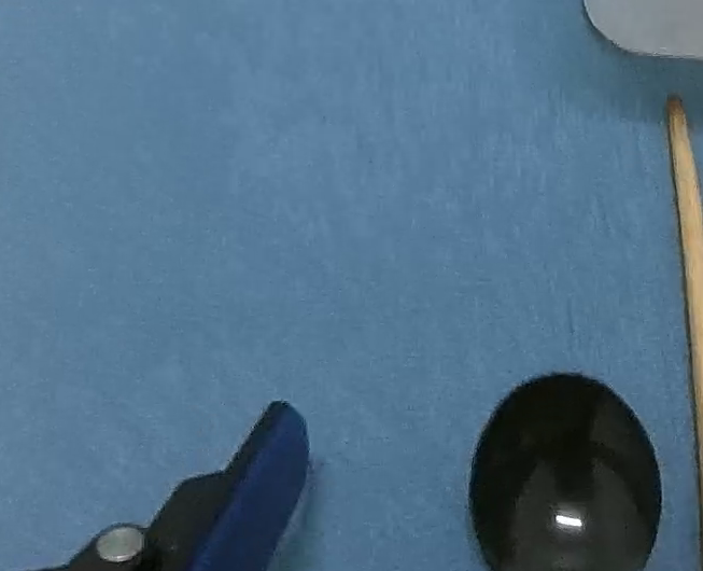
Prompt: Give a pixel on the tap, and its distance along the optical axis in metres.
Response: Not in view

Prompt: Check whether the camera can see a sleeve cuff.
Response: No

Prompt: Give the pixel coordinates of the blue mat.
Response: x=255, y=185

